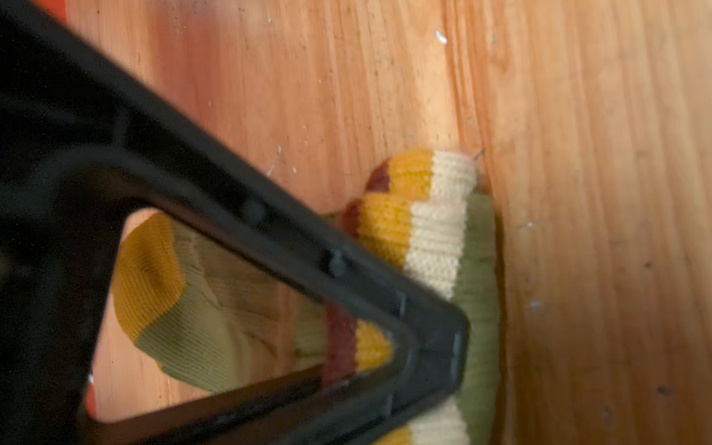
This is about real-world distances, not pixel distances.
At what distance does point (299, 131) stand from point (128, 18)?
28.9 centimetres

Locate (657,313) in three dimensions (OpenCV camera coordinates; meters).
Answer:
(0.057, 0.016, 0.061)

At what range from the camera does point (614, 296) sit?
67mm

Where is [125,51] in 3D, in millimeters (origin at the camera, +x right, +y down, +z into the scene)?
(-190, -136, 378)

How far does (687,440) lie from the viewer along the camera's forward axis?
0.056 m

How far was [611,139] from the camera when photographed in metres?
0.067

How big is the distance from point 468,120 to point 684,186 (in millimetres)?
51

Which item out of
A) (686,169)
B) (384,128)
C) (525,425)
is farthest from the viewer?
(384,128)

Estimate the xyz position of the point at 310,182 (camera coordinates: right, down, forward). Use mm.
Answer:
(-16, -14, 154)

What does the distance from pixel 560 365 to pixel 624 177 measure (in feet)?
0.131

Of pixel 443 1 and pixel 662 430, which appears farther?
pixel 443 1

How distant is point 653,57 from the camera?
0.062m

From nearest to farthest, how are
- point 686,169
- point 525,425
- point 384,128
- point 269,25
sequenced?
1. point 686,169
2. point 525,425
3. point 384,128
4. point 269,25

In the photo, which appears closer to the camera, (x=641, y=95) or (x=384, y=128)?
(x=641, y=95)

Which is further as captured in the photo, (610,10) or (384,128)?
(384,128)

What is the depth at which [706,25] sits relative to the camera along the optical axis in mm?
56

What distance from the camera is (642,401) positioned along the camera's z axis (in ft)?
0.204

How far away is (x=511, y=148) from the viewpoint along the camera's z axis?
85 mm

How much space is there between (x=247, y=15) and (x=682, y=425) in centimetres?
21.3

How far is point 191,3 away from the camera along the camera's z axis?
9.87 inches

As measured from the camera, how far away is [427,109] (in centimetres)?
10.6

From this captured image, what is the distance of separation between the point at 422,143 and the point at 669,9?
0.062 metres
